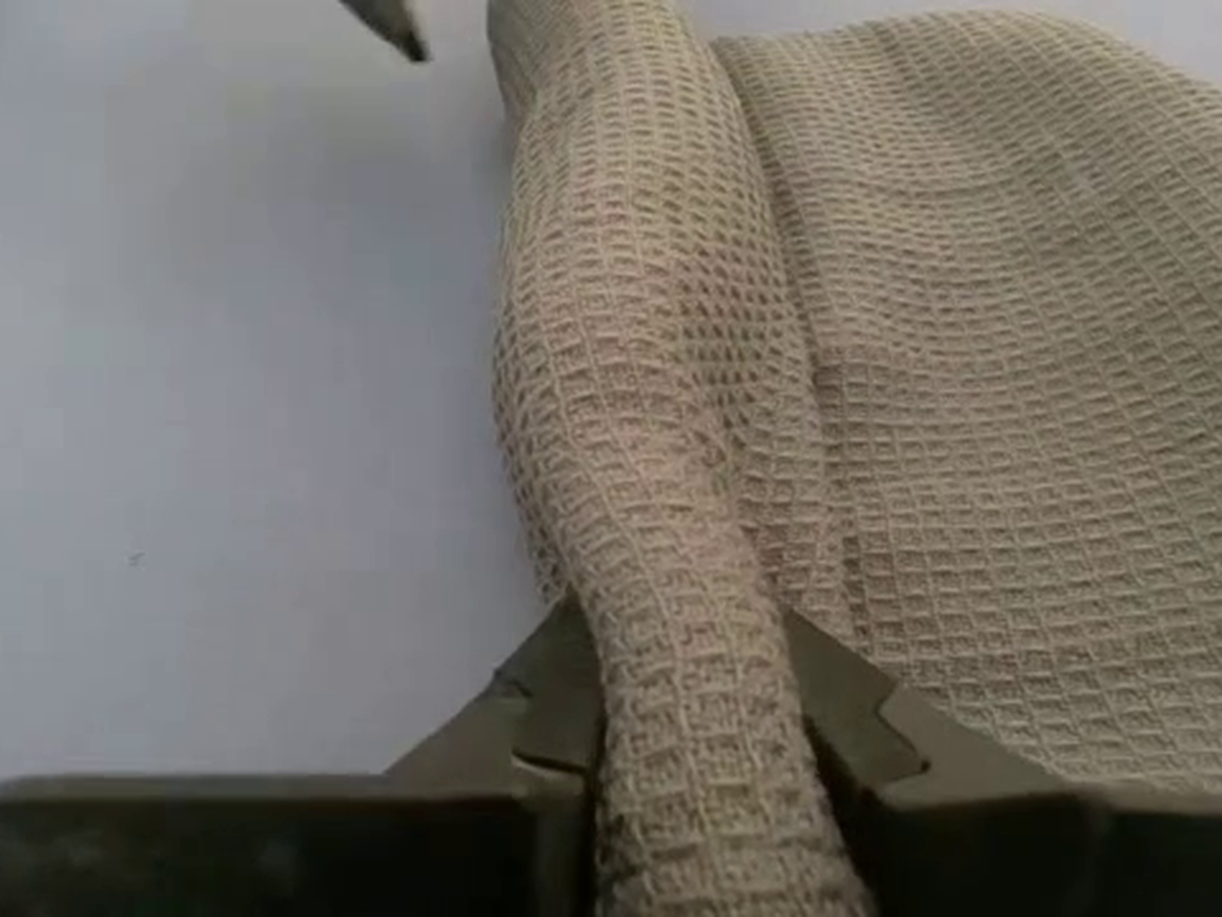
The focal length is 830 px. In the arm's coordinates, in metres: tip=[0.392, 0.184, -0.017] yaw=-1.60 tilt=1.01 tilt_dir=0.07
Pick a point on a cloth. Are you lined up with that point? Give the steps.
Cloth: pixel (953, 334)
Where the gripper would land if lowered vertically: (676, 603)
Error right in the picture ≈ 0.054 m
Error up in the picture ≈ 0.063 m
Picture right, in the arm's axes = (cos(yaw), sin(yaw)) = (cos(-1.60), sin(-1.60)) = (-0.029, -1.000)
Picture up, in the arm's axes = (-sin(yaw), cos(yaw)) = (1.000, -0.029)
Move = error right × picture right + error up × picture up = 0.054 × (-0.029, -1.000) + 0.063 × (1.000, -0.029) = (0.061, -0.056) m
Goal = tip + move = (0.392, 0.184) + (0.061, -0.056) = (0.453, 0.128) m
Length of the move = √(0.061² + (-0.056)²) = 0.083 m
Lined up (within 0.02 m)? 0.083 ≥ 0.02, so no
